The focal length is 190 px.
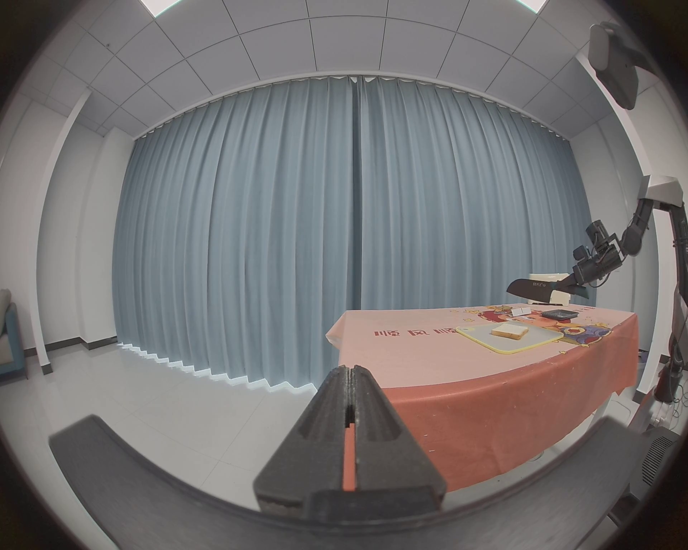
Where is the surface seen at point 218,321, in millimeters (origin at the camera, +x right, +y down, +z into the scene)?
(-1041, 378, 1363)

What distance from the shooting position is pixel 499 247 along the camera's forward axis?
49.62 inches

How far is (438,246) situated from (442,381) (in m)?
1.245

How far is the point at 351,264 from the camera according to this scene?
4.182 ft

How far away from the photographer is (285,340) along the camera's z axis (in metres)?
1.366

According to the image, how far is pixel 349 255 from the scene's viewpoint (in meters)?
1.266

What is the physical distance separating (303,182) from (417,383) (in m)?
1.433

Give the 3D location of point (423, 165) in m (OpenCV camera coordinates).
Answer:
(0.642, -0.878, 1.274)

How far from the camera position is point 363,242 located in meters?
1.252

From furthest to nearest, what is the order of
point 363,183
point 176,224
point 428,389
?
point 176,224, point 363,183, point 428,389

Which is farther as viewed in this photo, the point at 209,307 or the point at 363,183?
the point at 209,307

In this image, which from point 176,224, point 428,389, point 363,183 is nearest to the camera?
point 428,389

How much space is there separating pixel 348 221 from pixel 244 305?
1007mm

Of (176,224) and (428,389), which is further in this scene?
(176,224)

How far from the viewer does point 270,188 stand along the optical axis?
131.8 cm

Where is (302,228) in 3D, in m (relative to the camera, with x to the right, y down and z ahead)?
(-0.289, -0.347, 1.320)

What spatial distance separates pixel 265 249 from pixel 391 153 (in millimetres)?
1215

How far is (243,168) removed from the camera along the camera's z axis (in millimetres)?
1337

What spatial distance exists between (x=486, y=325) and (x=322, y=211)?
1168 millimetres

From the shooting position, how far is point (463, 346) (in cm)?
34.8

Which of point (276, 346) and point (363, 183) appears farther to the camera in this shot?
point (276, 346)

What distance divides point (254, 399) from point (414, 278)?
1.463 meters

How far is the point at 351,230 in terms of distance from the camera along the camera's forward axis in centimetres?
127.0
